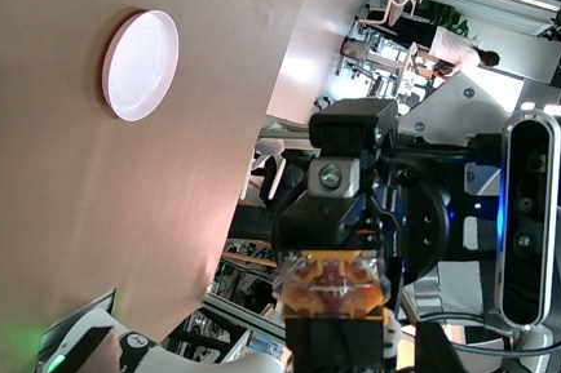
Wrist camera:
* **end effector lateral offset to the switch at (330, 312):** right: 0.02 m
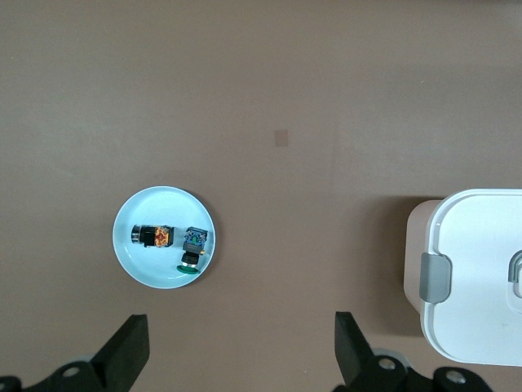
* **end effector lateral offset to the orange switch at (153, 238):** left: 0.18 m
